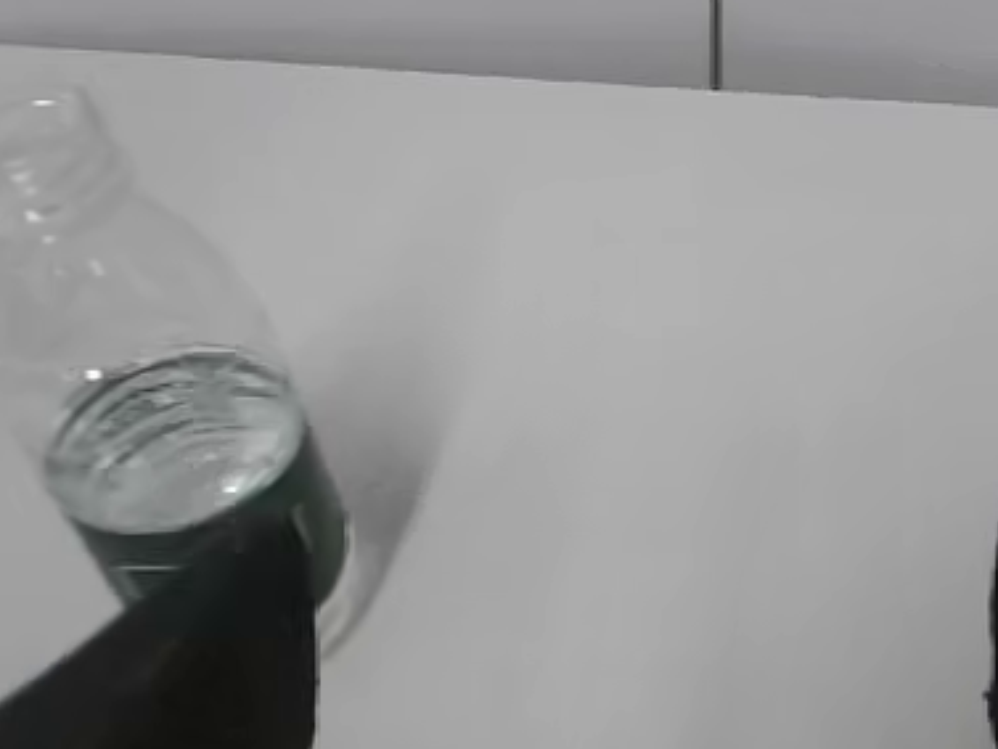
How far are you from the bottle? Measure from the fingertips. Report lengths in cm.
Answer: ~19.4 cm
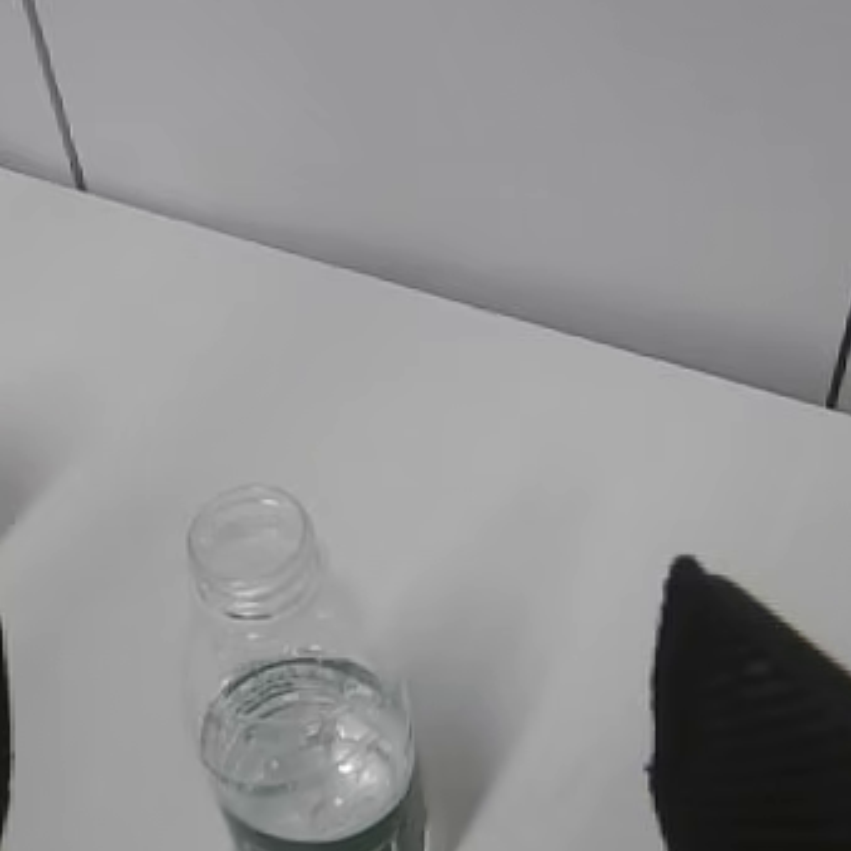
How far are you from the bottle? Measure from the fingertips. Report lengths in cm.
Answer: ~20.0 cm
